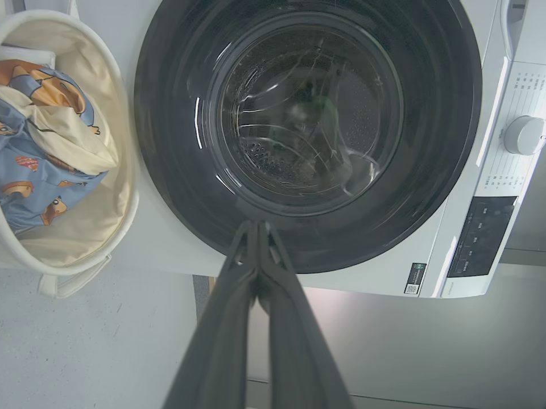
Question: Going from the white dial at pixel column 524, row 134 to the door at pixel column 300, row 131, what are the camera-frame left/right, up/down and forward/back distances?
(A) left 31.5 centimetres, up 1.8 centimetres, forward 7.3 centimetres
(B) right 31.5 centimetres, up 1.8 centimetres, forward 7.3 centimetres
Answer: (A) left 31.5 centimetres, up 1.8 centimetres, forward 7.3 centimetres

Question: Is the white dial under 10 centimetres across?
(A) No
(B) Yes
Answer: (B) Yes

